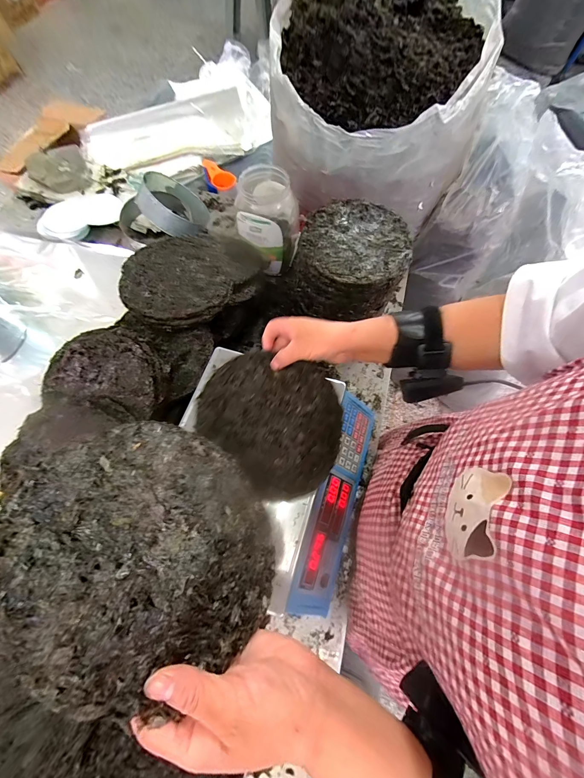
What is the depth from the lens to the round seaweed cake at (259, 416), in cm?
41.8
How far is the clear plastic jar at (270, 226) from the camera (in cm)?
74.9
